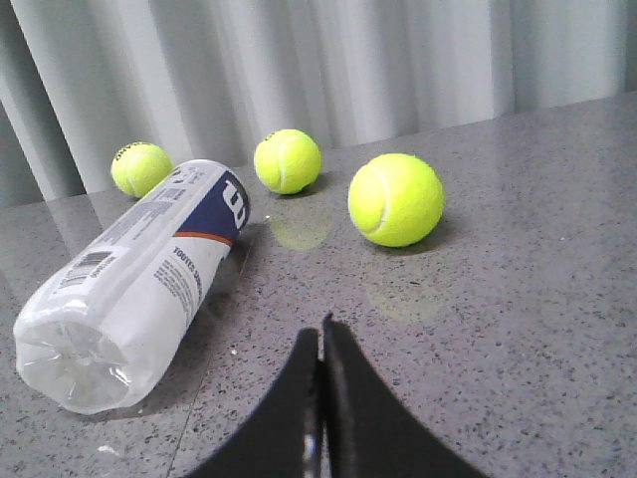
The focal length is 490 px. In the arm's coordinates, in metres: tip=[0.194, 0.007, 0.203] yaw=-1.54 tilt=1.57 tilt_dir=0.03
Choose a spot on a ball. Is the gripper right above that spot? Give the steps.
Ball: pixel (396, 199)
Spot straight below the gripper: below the picture
Gap right in the picture ≈ 0.042 m
Gap up in the picture ≈ 0.203 m
Picture right, in the arm's axes = (cos(yaw), sin(yaw)) = (cos(-1.54), sin(-1.54)) = (0.031, -1.000)
Picture up, in the arm's axes = (-sin(yaw), cos(yaw)) = (1.000, 0.031)
Move = gap right * picture right + gap up * picture up = 0.042 * (0.031, -1.000) + 0.203 * (1.000, 0.031) = (0.204, -0.036) m
Target = tip + move = (0.194, 0.007) + (0.204, -0.036) = (0.398, -0.029) m
Distance to move = sqrt(0.204^2 + (-0.036)^2) = 0.207 m
Lined up (within 0.02 m)? 0.207 >= 0.02, so no
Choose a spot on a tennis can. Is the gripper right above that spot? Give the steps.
Tennis can: pixel (139, 273)
Spot straight below the gripper: below the picture
Gap right in the picture ≈ -0.100 m
Gap up in the picture ≈ 0.132 m
Picture right, in the arm's axes = (cos(yaw), sin(yaw)) = (cos(-1.54), sin(-1.54)) = (0.031, -1.000)
Picture up, in the arm's axes = (-sin(yaw), cos(yaw)) = (1.000, 0.031)
Move = gap right * picture right + gap up * picture up = -0.100 * (0.031, -1.000) + 0.132 * (1.000, 0.031) = (0.129, 0.104) m
Target = tip + move = (0.194, 0.007) + (0.129, 0.104) = (0.323, 0.111) m
Distance to move = sqrt(0.129^2 + 0.104^2) = 0.166 m
Lined up (within 0.02 m)? 0.166 >= 0.02, so no
